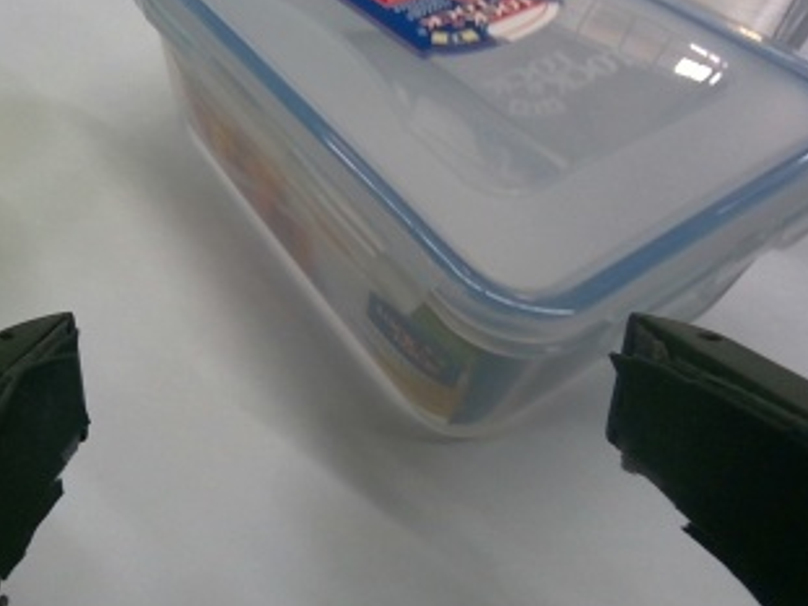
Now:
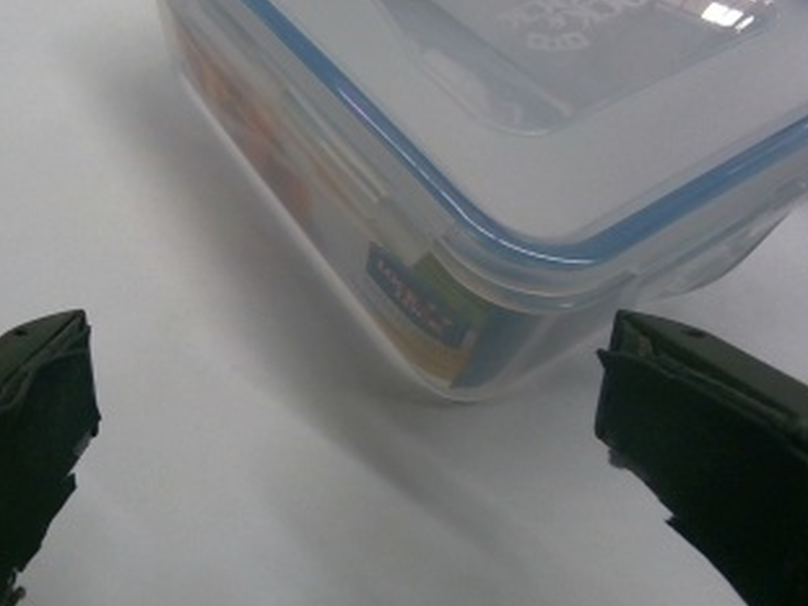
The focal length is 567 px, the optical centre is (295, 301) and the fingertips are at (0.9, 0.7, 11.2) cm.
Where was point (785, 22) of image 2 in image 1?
[744, 87]
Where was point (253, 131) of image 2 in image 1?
[258, 183]
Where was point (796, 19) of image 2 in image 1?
[754, 84]
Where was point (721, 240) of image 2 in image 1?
[689, 288]
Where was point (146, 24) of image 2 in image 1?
[154, 77]
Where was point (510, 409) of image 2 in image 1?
[503, 445]
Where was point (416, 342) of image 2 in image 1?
[414, 381]
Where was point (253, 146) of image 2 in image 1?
[258, 197]
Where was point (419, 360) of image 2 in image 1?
[416, 397]
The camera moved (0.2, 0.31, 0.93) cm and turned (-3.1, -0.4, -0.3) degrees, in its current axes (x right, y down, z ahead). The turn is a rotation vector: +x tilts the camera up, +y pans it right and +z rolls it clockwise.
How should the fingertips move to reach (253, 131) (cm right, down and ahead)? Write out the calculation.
Match in image 1: (258, 183)
Lens distortion: small
Corrected for the turn = (258, 183) rotated by (3.1, 0.4, 0.3) degrees = (262, 150)
Shift in y = 150 − 131 = 19 px
Pixels from centre = 150 − 301 = -151 px
Depth = (focal length × move down − pixels from centre × move ahead) ÷ shift = (567 × 0.31 − (-151) × 0.93) ÷ 19 = (175.77 − (-140.43)) ÷ 19 = 316.2 ÷ 19 = 16.6 cm
Right of the camera = (x − centre x) × depth ÷ focal length = (253 − 295) × 16.6 ÷ 567 = -1.2 cm
Down from the camera = (y − centre y) × depth ÷ focal length = (131 − 301) × 16.6 ÷ 567 = -5.0 cm
Offset = (right, down, depth) − fingertips = (-1.2, -5.0, 16.6) − (0.9, 0.7, 11.2) = (-2.1, -5.7, 5.4) cm
Between the fingers? no
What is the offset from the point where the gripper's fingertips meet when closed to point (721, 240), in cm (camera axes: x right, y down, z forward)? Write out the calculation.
Match in image 1: (689, 288)
Lens distortion: small
Corrected for the turn = (689, 288) rotated by (3.1, 0.4, 0.3) degrees = (696, 259)
Shift in x = 696 − 721 = -25 px
Pixels from centre = 696 − 295 = 401 px
Depth = (focal length × move right − pixels from centre × move ahead) ÷ shift = (567 × 0.2 − 401 × 0.93) ÷ (-25) = (113.4 − 372.93) ÷ (-25) = -259.53 ÷ (-25) = 10.4 cm
Right of the camera = (x − centre x) × depth ÷ focal length = (721 − 295) × 10.4 ÷ 567 = 7.8 cm
Down from the camera = (y − centre y) × depth ÷ focal length = (240 − 301) × 10.4 ÷ 567 = -1.1 cm
Offset = (right, down, depth) − fingertips = (7.8, -1.1, 10.4) − (0.9, 0.7, 11.2) = (6.9, -1.8, -0.8) cm
Between the fingers? no
